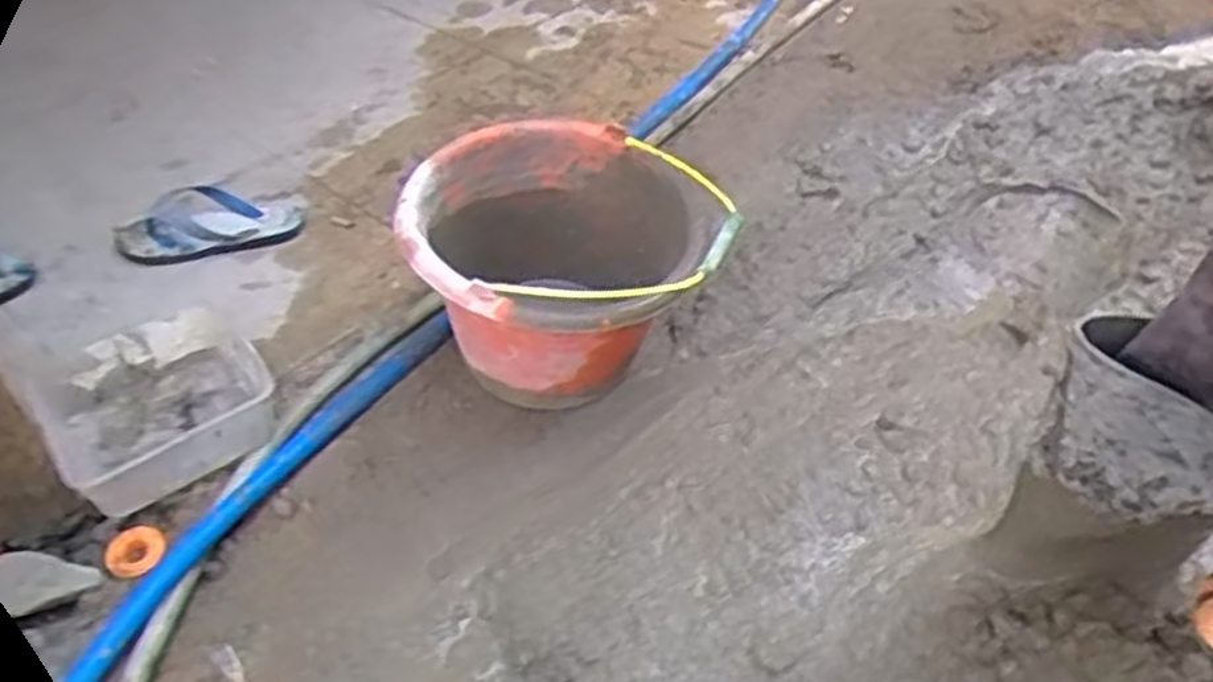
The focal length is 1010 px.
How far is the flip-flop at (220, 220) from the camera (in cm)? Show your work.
Edge pixels: (114, 243), (305, 207)
Actual span ≈ 24.5 cm
Span in pixels = √((305 − 114)² + (243 − 207)²) = 194 px
Distance = focal length × actual span / span in pixels = 1010 × 24.5 / 194 = 127.6 cm
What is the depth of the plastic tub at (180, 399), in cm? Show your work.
Edge pixels: (58, 462), (263, 360)
Actual span ≈ 23.3 cm
Span in pixels = √((263 − 58)² + (462 − 360)²) = 229 px
Distance = focal length × actual span / span in pixels = 1010 × 23.3 / 229 = 102.8 cm
